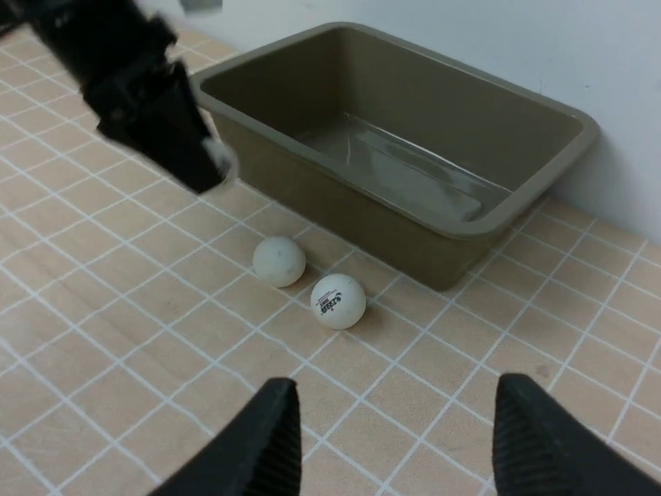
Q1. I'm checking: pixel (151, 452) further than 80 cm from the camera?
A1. No

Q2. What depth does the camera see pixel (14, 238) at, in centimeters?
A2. Estimated at 53.4 cm.

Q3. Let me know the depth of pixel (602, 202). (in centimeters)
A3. Roughly 57.7 cm from the viewpoint.

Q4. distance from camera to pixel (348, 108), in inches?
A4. 26.9 in or so.

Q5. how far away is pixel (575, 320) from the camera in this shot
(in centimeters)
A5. The camera is 47.9 cm from pixel (575, 320).

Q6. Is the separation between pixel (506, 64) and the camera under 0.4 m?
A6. No

